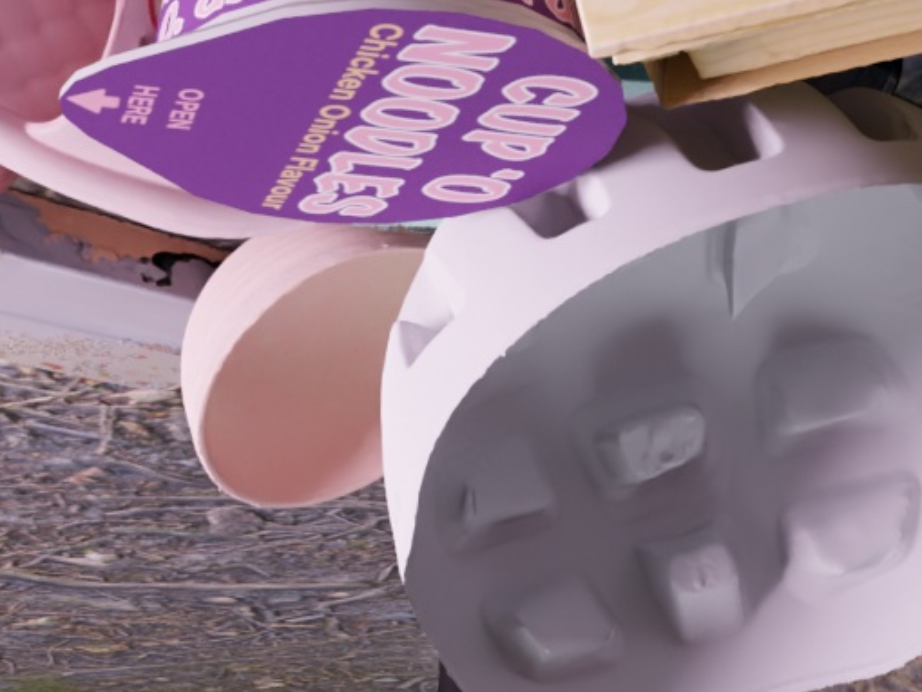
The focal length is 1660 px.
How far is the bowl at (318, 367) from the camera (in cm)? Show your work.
Edges: (302, 227), (302, 506)
True size ≈ 12.8 cm
Size in pixels = 506 - 227 = 279 px
Distance from the camera = focal length * true size / size in pixels = 1660 * 12.8 / 279 = 76.2 cm
